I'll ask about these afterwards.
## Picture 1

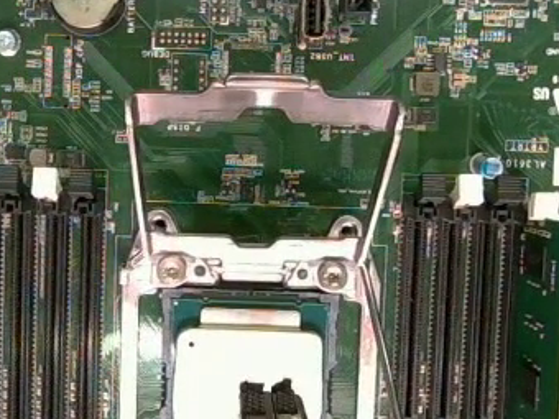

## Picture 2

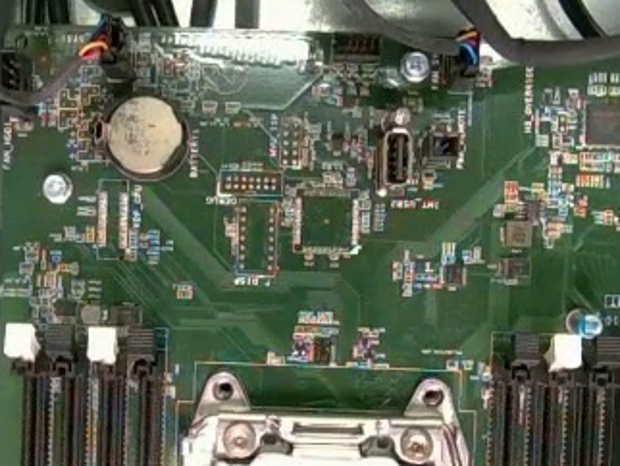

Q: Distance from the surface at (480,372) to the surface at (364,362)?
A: About 3.2 cm
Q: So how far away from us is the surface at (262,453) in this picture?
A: About 19.6 cm
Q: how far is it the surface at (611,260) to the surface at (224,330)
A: About 10.7 cm
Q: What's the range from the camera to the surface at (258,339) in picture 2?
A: About 20.6 cm
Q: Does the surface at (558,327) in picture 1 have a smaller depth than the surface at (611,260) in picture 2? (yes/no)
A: Yes
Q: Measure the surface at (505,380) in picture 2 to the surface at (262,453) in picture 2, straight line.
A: About 6.8 cm
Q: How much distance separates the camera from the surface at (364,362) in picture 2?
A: About 20.7 cm
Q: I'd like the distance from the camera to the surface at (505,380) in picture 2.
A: About 20.4 cm
